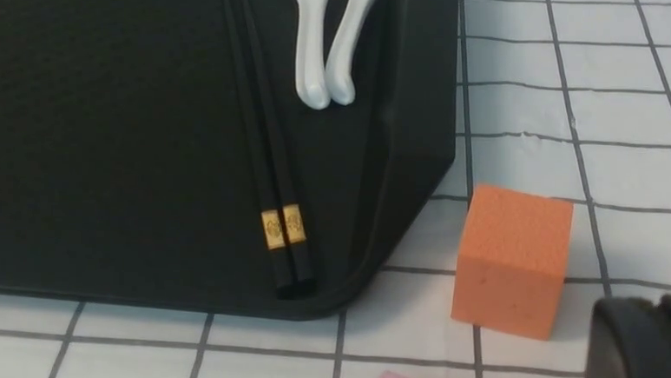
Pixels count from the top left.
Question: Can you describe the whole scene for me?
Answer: A black tray lies on a white surface with a dark grid pattern, holding a pair of black chopsticks with gold bands and two white handles that run out of the top of the frame. An orange block sits on the grid to the right of the tray. Part of a dark object, likely the gripper, shows at the lower right edge.

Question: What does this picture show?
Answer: It shows a black tray with chopsticks and white-handled items on it, next to an orange block on a white grid-patterned surface.

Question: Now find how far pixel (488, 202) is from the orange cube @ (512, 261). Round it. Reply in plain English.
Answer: About 1 inch.

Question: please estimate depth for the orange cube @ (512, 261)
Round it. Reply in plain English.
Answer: The camera is 10 inches from the orange cube @ (512, 261).

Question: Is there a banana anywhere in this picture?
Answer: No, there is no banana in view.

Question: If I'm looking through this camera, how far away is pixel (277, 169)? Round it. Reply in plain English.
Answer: Somewhere near 13 inches.

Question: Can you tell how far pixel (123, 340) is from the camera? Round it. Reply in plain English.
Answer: Roughly 11 inches.

